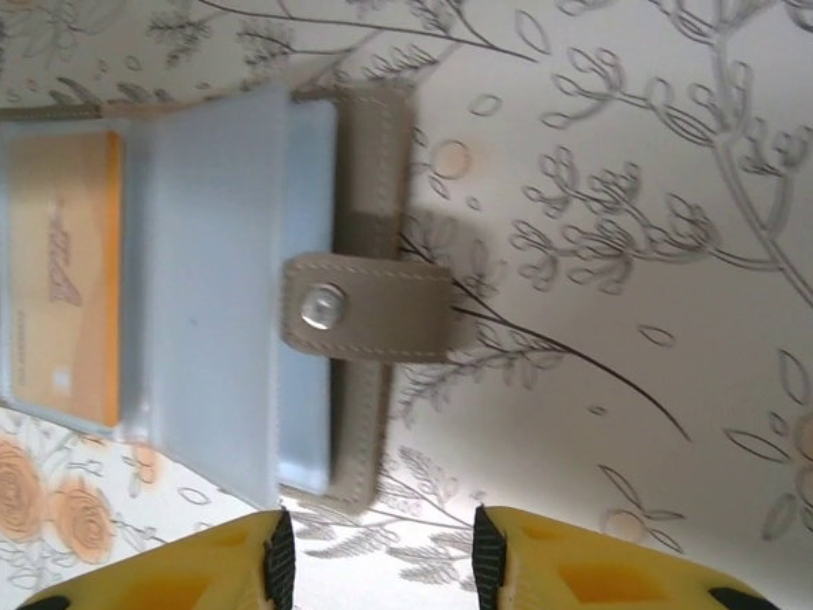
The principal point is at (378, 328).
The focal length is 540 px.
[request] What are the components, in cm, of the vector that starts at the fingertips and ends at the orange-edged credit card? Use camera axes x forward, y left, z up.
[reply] (7.0, 9.8, 8.2)
